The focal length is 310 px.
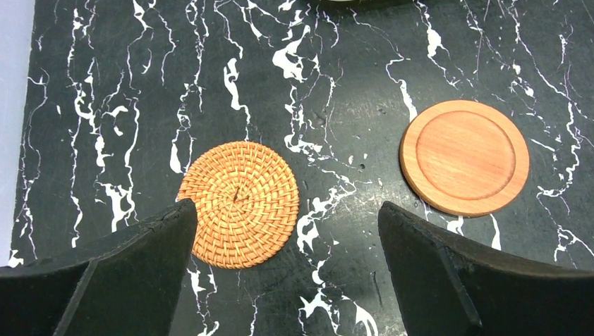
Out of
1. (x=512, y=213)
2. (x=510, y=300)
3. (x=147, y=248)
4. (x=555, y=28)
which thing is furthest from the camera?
(x=555, y=28)

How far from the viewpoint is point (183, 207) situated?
0.429 feet

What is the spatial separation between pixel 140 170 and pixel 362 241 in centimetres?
19.0

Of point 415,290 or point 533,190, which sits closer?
point 415,290

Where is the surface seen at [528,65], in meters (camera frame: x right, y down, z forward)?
(0.187, -0.083, 0.247)

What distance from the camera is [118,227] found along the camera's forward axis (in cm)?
24.3

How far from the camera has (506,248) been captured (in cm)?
21.2

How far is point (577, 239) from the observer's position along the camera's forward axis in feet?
0.686

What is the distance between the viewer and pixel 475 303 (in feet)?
0.237

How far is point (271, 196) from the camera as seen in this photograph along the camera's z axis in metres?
0.232

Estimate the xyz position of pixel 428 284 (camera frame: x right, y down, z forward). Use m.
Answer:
(0.042, 0.037, 0.096)

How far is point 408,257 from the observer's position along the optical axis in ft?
0.369

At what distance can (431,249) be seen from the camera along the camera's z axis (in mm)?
95

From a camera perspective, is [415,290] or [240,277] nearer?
[415,290]

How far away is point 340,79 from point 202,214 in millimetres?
158

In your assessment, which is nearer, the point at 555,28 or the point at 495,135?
the point at 495,135

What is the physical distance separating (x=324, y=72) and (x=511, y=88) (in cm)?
14.9

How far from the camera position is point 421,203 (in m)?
0.225

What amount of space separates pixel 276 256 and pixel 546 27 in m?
0.289

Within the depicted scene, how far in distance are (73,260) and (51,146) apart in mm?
260

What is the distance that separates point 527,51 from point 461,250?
9.81 inches

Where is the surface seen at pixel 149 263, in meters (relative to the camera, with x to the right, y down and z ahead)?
(-0.048, 0.031, 0.098)

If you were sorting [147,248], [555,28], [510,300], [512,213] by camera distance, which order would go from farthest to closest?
[555,28] > [512,213] > [147,248] > [510,300]
